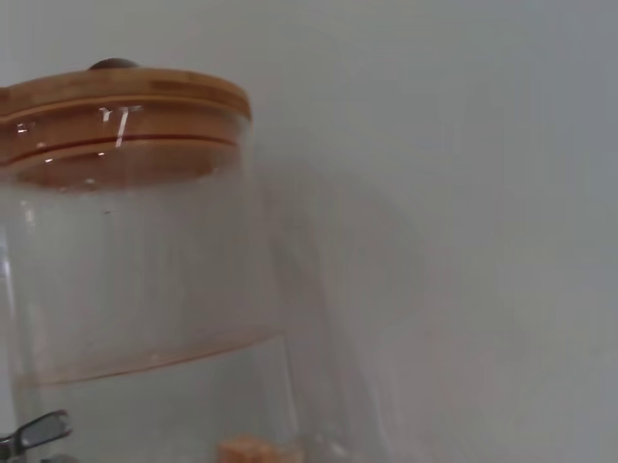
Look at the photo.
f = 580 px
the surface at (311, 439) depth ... 418 millimeters
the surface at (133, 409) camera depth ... 280 millimeters
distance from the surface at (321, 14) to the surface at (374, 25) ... 39 millimeters
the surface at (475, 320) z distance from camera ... 377 millimeters
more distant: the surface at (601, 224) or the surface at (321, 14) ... the surface at (321, 14)
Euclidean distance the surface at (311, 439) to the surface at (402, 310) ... 116 millimeters
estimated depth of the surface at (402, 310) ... 392 millimeters
